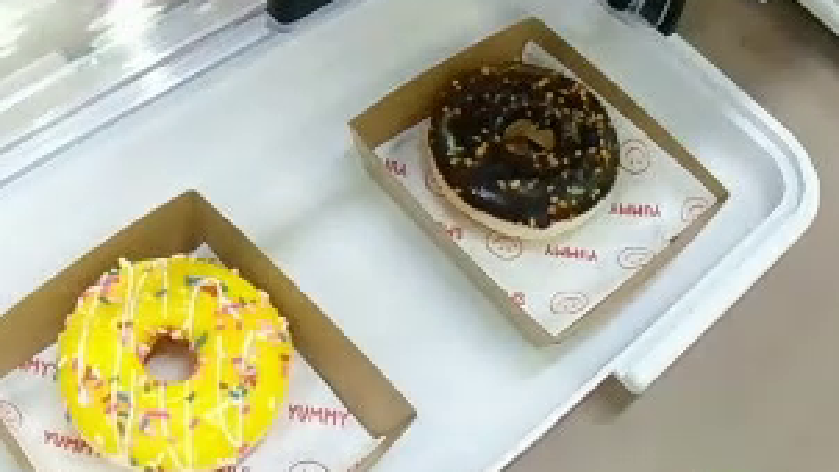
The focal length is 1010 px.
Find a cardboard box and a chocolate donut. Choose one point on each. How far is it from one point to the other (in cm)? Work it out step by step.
Cardboard box: at (409, 104), depth ~ 48.6 cm
Chocolate donut: at (520, 145), depth ~ 47.7 cm
Offset across the image ~ 5.7 cm
Depth offset = 48.6 - 47.7 = 0.9 cm
Distance = sqrt(offset across the image**2 + depth offset**2) = sqrt(5.7**2 + 0.9**2) = 5.8 cm
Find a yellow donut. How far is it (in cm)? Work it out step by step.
Position in the image: (195, 426)
Edge pixels: (59, 366), (290, 366)
Apparent size = 290 - 59 = 231 px
Physical size ~ 9.3 cm
Distance from the camera = focal length * physical size / apparent size = 1010 * 9.3 / 231 = 40.7 cm
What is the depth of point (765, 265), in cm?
46.4
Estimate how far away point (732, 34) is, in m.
0.583
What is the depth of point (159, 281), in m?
0.406
